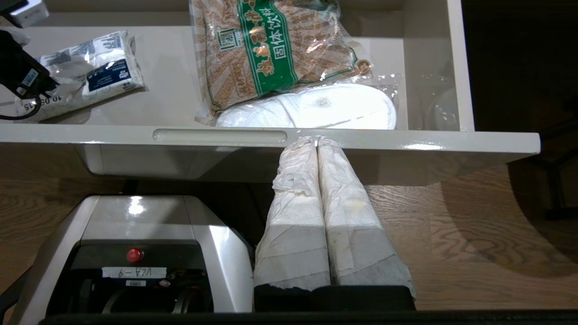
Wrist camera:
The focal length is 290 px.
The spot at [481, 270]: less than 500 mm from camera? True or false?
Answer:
False
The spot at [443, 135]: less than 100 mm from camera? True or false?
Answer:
False
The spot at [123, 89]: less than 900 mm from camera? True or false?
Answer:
True
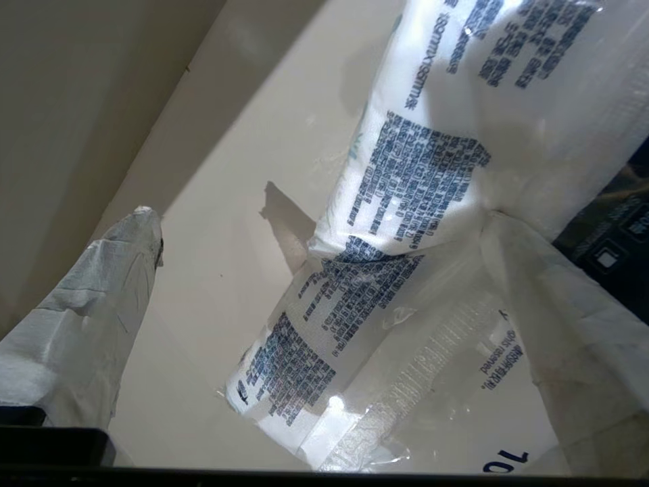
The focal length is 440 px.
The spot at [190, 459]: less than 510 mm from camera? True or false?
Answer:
True
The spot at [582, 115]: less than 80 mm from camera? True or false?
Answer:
False
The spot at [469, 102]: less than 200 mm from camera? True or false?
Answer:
True
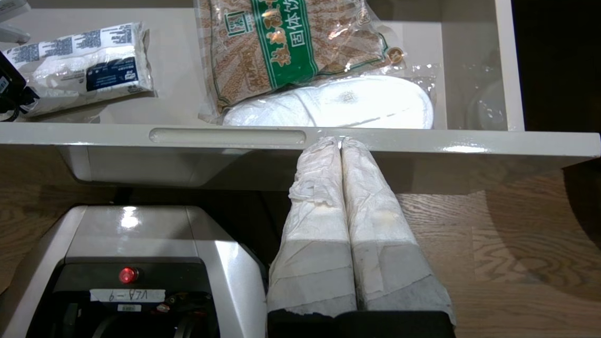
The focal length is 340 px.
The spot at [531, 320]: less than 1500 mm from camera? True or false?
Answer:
True
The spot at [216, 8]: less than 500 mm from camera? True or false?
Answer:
True
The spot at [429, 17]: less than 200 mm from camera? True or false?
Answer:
False
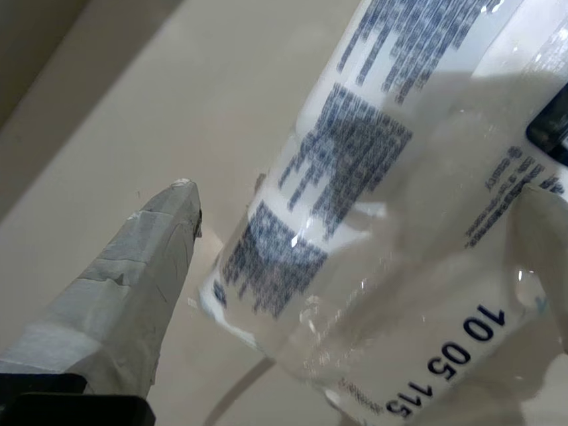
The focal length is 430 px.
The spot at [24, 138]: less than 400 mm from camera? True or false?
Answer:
True
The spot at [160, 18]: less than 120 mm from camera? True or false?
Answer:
False
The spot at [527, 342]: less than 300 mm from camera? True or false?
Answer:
True
